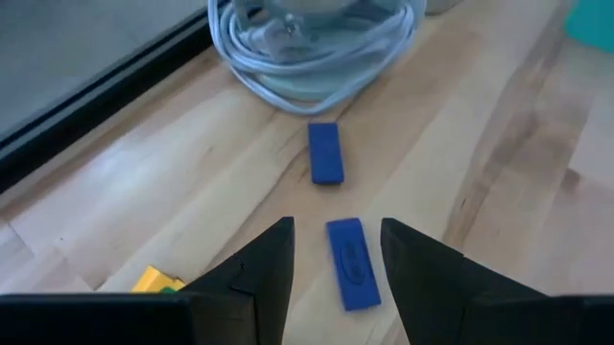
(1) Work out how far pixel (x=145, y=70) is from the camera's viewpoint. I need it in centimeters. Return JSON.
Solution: {"estimate_cm": 23.7}
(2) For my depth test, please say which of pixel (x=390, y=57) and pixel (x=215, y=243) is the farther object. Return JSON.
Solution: {"estimate": "pixel (x=390, y=57)"}
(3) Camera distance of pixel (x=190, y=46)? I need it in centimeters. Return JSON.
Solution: {"estimate_cm": 25.9}
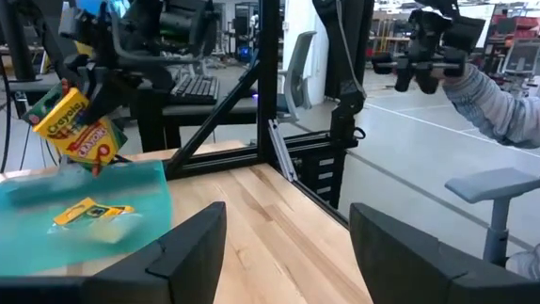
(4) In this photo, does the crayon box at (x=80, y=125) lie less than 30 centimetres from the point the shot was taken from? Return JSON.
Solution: {"estimate": false}
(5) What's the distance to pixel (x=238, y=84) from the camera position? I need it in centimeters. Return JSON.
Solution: {"estimate_cm": 65.1}
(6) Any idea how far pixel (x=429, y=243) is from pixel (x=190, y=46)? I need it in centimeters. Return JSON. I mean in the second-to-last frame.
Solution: {"estimate_cm": 25.4}
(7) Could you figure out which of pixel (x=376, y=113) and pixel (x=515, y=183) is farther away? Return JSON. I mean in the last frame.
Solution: {"estimate": "pixel (x=376, y=113)"}
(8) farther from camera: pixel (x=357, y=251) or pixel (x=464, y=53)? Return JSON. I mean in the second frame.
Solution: {"estimate": "pixel (x=464, y=53)"}
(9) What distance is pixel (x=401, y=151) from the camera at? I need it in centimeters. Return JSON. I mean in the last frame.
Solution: {"estimate_cm": 314.6}
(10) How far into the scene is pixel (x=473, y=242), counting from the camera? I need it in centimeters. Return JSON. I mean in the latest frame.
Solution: {"estimate_cm": 183.4}
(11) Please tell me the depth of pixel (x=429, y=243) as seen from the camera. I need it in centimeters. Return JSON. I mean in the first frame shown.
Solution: {"estimate_cm": 8.3}
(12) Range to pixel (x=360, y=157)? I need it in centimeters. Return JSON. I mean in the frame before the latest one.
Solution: {"estimate_cm": 20.3}
